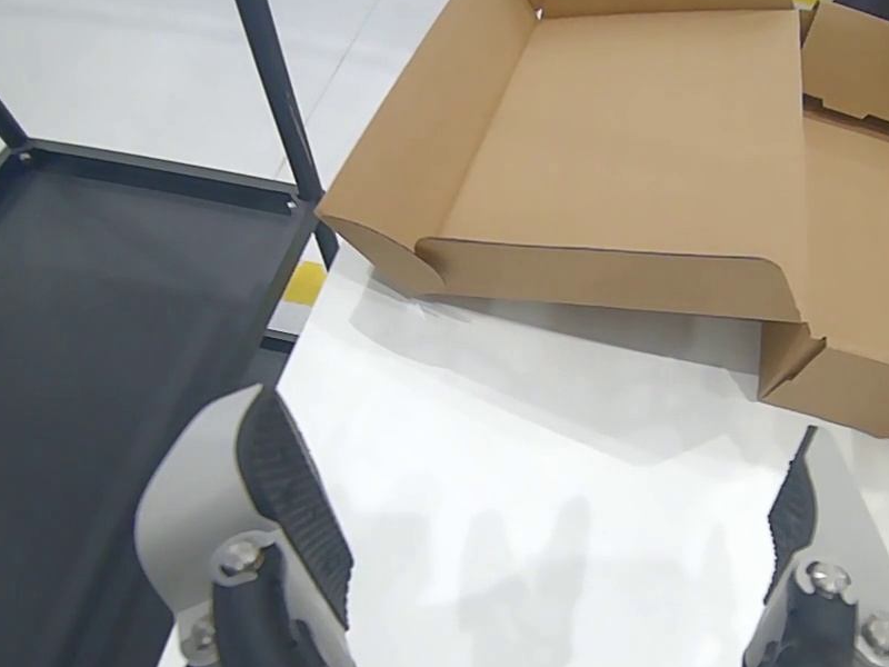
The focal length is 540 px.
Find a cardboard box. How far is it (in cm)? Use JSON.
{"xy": [593, 128], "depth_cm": 34.6}
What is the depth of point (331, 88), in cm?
123.0
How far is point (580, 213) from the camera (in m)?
0.314
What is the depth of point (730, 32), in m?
0.363
